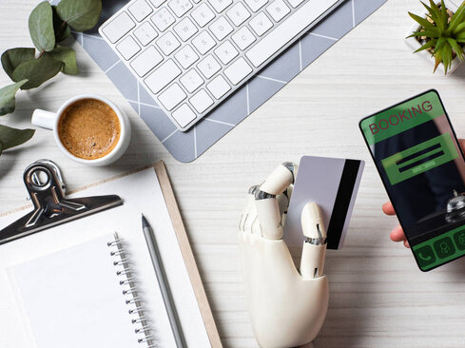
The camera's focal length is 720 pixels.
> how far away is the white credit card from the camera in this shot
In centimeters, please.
63
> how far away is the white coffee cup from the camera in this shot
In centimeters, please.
64
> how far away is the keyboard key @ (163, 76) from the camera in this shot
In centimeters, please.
67
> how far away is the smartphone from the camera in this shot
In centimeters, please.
65
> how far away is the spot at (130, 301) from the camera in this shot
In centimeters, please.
67
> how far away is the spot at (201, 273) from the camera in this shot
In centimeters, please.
68
